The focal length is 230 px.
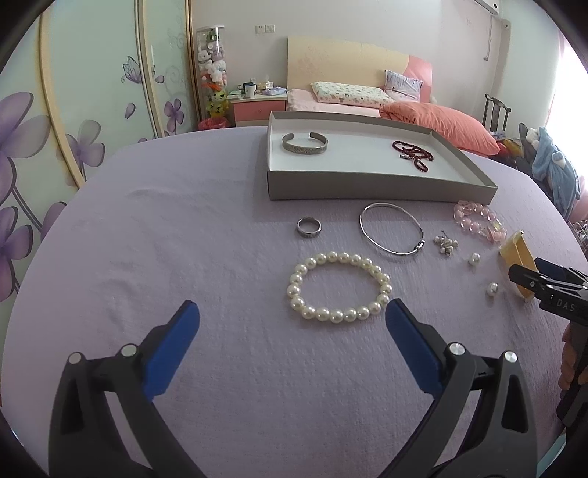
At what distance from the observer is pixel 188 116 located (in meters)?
1.638

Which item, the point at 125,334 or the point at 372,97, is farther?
the point at 372,97

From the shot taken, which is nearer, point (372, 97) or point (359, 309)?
point (359, 309)

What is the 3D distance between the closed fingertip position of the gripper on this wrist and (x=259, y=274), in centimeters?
4.6

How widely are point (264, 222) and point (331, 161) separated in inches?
5.55

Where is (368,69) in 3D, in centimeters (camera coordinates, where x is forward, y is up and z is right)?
(157.4, 158.9, 70.0)

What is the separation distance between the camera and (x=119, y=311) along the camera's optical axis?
5.38 inches

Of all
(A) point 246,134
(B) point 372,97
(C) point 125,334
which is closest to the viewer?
(C) point 125,334

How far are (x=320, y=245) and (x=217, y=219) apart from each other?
0.328 feet

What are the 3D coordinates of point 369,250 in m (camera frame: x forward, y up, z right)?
(0.186, -0.009, 0.065)

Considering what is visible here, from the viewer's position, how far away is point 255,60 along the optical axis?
1542 millimetres

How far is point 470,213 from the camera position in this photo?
8.86 inches

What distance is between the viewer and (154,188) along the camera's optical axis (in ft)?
0.808

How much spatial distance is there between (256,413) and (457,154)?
17.68 inches

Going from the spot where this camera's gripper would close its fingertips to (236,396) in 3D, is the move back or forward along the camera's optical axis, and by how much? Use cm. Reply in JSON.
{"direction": "back", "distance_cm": 2.2}

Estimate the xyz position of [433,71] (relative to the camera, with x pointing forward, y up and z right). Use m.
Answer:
(1.543, 1.794, 1.501)

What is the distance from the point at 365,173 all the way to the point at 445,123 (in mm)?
1172

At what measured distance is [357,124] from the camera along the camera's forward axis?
356 millimetres

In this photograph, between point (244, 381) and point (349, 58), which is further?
point (349, 58)

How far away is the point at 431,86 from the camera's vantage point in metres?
1.684

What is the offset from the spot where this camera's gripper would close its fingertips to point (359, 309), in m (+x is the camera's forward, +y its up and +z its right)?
(0.014, -0.013, 0.046)

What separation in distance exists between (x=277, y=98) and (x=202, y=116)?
81.8cm

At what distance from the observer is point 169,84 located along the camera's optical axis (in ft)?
3.886

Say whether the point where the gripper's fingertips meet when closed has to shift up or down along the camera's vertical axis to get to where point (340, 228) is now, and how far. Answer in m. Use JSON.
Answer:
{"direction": "up", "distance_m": 0.045}

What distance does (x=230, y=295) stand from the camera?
0.155 meters

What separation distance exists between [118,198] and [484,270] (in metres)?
0.450

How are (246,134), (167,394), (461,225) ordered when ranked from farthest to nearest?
(246,134) → (461,225) → (167,394)
